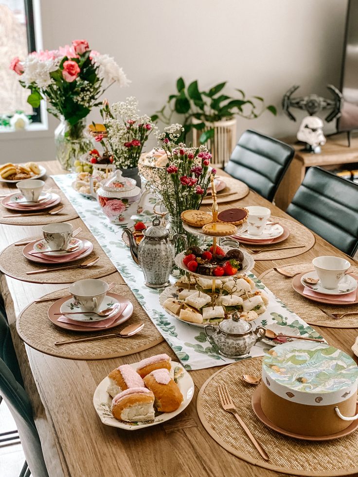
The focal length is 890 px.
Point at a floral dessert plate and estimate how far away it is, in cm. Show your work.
Pixel: (159, 416)
Endpoints: (96, 412), (193, 388)
Size in the image = √((193 - 96)² + (412 - 388)²) = 100 px
Physical size ≈ 22.0 cm
Distance from the camera = focal length × physical size / size in the image = 890 × 22.0 / 100 = 195.8 cm
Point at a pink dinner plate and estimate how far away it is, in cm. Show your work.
Pixel: (84, 327)
Endpoints: (49, 317), (132, 312)
Size in the image = √((132 - 49)² + (317 - 312)²) = 83 px
Physical size ≈ 21.6 cm
Distance from the camera = focal length × physical size / size in the image = 890 × 21.6 / 83 = 231.6 cm
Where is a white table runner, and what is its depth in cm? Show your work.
Pixel: (149, 298)
Endpoints: (51, 176), (261, 355)
Size in the image = √((261 - 51)² + (355 - 176)²) = 276 px
Physical size ≈ 74.5 cm
Distance from the camera = focal length × physical size / size in the image = 890 × 74.5 / 276 = 240.2 cm
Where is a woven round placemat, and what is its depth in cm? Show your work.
Pixel: (95, 349)
Endpoints: (17, 330), (160, 334)
Size in the image = √((160 - 17)² + (334 - 330)²) = 143 px
Physical size ≈ 35.9 cm
Distance from the camera = focal length × physical size / size in the image = 890 × 35.9 / 143 = 223.4 cm
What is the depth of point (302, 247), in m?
2.833
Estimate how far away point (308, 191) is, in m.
3.310
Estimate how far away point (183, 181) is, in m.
2.498
